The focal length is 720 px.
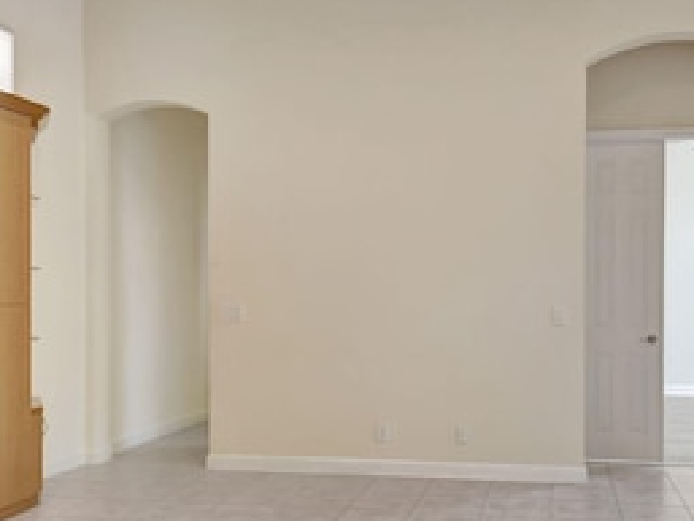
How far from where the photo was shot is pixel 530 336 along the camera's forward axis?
5.18m

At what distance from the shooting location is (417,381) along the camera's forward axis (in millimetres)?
5402

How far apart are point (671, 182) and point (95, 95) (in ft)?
23.1

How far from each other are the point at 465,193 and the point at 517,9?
4.60ft

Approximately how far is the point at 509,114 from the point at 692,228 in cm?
525

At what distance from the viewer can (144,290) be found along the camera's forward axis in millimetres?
6899

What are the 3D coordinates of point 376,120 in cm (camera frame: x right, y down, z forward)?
(28, -106, 559)

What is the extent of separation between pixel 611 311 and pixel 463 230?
144 cm

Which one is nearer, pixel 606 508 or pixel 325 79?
pixel 606 508

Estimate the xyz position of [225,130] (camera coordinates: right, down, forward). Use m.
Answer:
(-0.90, -1.01, 5.96)

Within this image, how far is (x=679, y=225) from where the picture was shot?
9.21 meters

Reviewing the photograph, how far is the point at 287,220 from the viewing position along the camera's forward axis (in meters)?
5.77

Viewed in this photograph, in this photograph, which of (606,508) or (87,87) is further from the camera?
(87,87)

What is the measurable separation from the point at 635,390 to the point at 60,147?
4.92m

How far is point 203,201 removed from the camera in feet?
26.4

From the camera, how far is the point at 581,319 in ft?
16.6

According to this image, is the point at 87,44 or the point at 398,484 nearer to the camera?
the point at 398,484

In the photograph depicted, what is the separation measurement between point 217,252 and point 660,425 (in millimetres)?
3801

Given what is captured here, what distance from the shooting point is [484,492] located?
487cm

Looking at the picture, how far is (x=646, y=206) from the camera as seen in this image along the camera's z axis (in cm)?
552

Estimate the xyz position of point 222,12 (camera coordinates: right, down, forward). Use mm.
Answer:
(-918, -1949, 6003)
